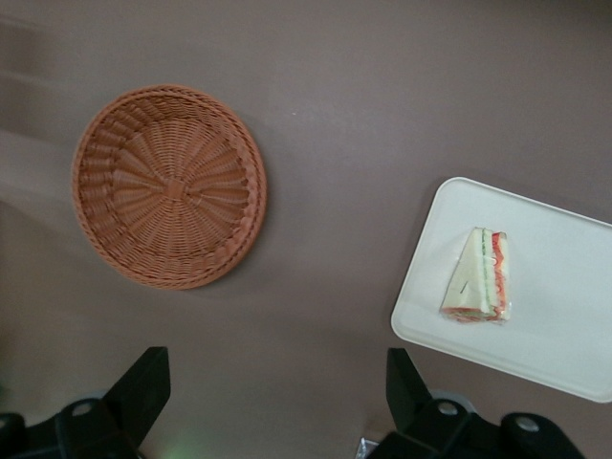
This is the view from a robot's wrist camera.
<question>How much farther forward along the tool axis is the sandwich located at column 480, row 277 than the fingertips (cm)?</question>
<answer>32.8 cm</answer>
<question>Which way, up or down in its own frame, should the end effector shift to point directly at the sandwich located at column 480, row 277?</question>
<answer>down</answer>
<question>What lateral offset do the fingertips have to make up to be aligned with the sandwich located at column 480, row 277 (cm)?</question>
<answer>24.6 cm to the right</answer>
